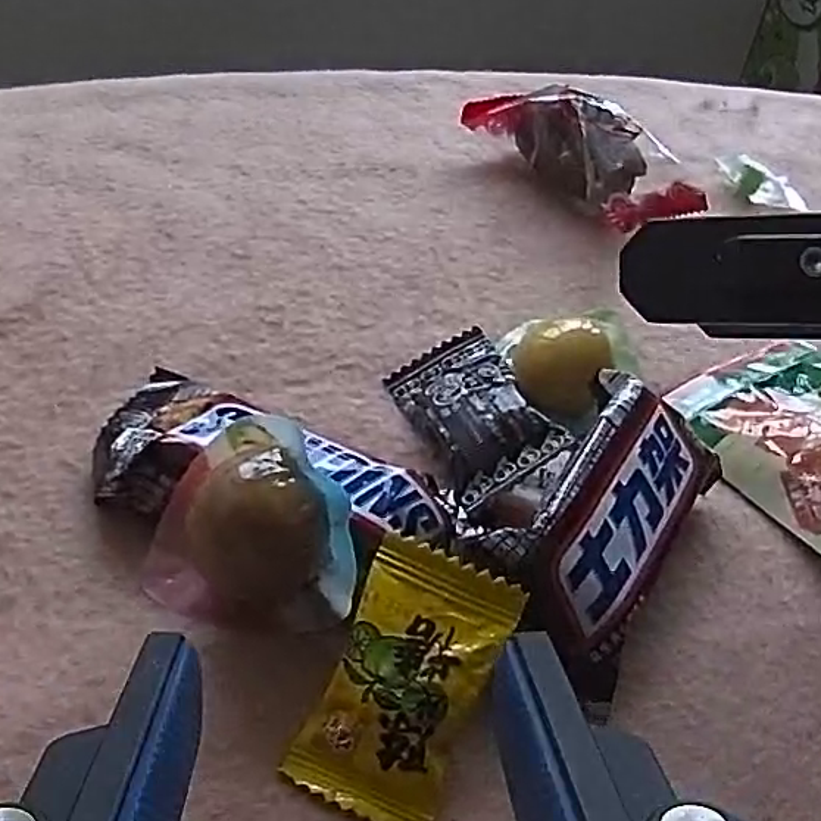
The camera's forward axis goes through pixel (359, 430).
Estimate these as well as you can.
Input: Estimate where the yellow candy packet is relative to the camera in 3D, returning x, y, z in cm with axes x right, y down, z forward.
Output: (0.9, 4.6, 14.8)
